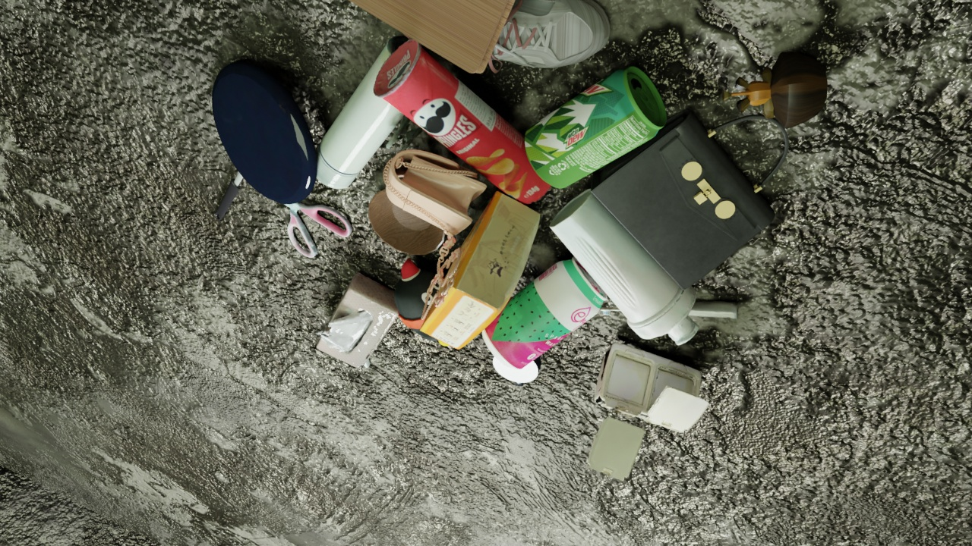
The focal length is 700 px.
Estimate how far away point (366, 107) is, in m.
0.845
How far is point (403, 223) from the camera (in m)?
0.976
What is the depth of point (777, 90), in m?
0.675
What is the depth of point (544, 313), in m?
0.917
